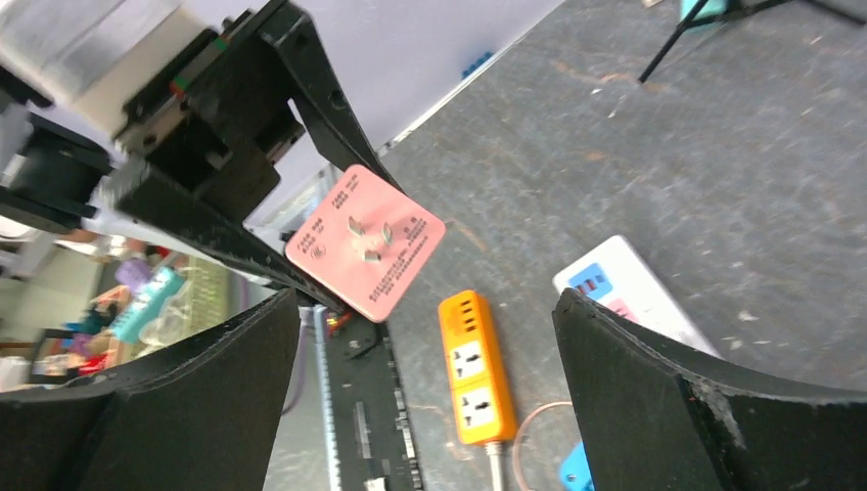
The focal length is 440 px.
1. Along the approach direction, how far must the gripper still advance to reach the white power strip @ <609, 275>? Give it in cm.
roughly 16 cm
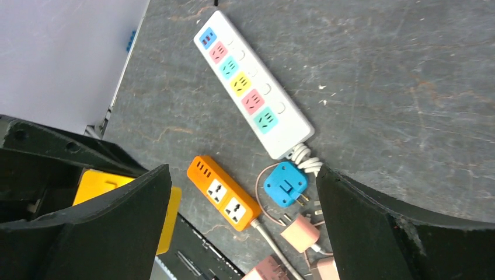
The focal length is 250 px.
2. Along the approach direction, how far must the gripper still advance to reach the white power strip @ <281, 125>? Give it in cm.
roughly 19 cm
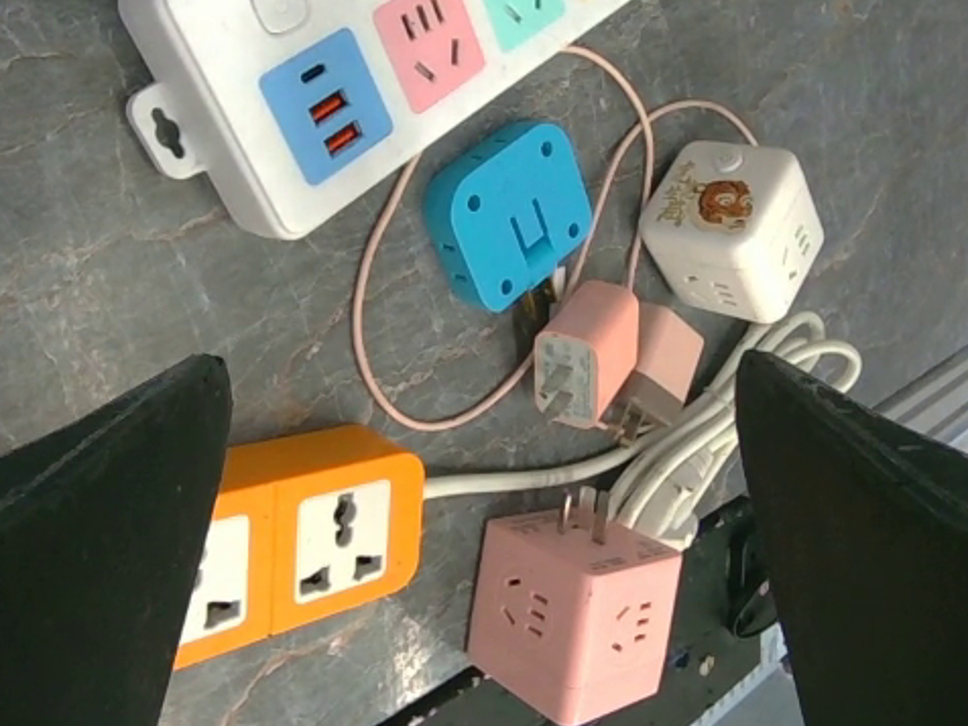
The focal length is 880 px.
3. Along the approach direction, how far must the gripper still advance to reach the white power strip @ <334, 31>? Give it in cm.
roughly 12 cm
